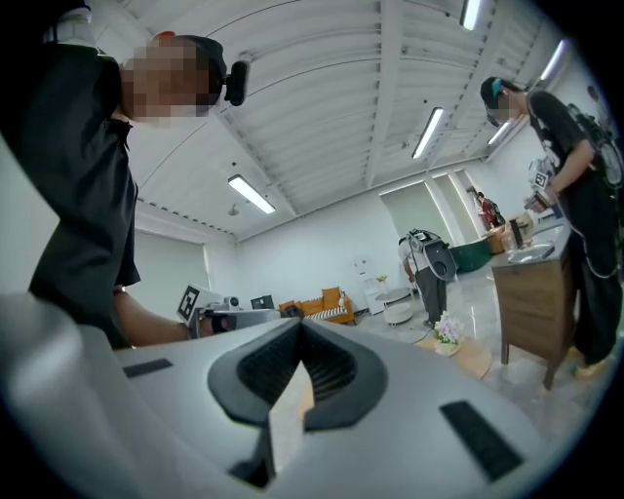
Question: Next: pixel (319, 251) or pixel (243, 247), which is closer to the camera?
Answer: pixel (319, 251)

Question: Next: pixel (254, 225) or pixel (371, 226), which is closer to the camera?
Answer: pixel (371, 226)

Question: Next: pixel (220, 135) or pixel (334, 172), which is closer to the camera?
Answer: pixel (220, 135)

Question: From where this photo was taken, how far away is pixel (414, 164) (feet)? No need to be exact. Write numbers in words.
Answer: ten feet

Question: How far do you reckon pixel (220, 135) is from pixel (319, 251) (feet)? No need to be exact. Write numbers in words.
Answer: ten feet

